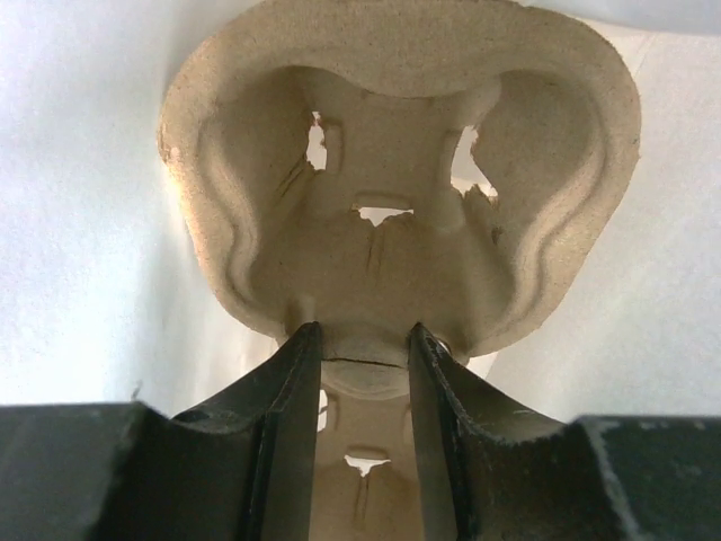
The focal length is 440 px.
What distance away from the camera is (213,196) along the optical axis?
0.382 ft

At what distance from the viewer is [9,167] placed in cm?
20.4

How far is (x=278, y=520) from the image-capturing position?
0.235 ft

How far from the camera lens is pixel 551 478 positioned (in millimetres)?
33

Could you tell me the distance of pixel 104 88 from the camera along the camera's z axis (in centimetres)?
19.0

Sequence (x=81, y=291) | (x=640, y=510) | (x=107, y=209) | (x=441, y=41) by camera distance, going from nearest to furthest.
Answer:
(x=640, y=510) < (x=441, y=41) < (x=107, y=209) < (x=81, y=291)

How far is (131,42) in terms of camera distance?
0.584ft

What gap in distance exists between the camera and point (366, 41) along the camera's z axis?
8.8 centimetres

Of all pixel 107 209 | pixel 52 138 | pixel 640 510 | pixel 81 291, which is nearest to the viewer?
pixel 640 510

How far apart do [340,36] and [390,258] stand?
0.260 ft

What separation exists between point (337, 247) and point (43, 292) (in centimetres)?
19.6

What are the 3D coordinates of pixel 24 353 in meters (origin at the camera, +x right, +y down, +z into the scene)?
(-0.206, 0.045, 0.262)

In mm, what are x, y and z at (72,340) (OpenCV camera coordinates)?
(-185, 40, 273)

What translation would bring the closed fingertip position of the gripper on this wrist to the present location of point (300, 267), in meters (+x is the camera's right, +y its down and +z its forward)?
(-0.022, -0.021, 0.001)

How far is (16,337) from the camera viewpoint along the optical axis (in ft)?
0.83

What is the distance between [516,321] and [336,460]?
3.55 inches

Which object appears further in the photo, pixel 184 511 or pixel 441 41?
pixel 441 41

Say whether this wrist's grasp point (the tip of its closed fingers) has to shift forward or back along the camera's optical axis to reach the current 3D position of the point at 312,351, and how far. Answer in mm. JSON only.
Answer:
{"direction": "back", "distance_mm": 37}

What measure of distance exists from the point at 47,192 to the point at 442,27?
0.712 ft

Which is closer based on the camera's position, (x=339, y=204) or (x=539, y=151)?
(x=539, y=151)

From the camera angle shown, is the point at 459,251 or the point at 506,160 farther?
the point at 459,251

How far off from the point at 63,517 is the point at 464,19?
95 mm

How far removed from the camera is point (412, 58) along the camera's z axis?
0.09 meters

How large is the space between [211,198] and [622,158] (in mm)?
101

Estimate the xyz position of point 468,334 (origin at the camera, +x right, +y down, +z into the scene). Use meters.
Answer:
(0.032, 0.018, 0.143)

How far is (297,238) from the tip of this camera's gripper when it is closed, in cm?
3.9

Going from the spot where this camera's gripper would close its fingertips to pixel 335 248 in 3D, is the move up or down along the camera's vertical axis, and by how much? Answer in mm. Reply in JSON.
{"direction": "up", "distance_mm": 28}
